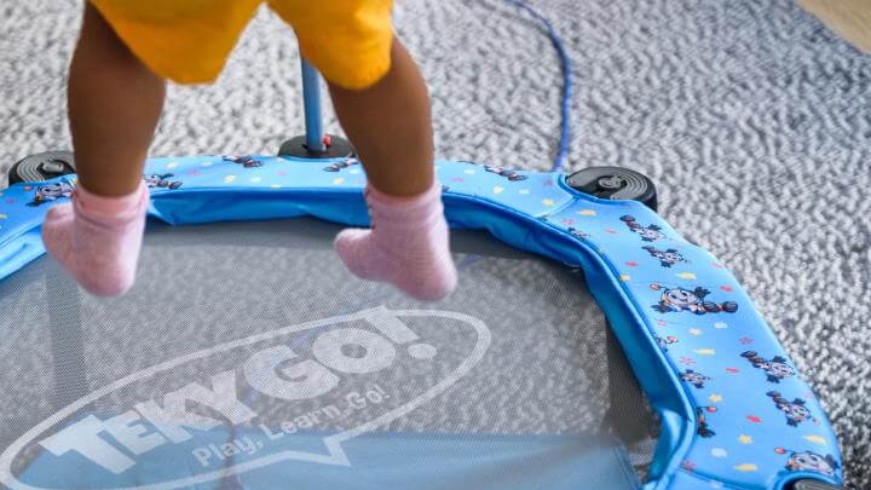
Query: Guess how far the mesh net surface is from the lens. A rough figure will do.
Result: 7 feet
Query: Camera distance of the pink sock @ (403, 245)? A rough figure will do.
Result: 6 feet
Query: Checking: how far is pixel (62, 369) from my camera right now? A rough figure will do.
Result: 7 feet
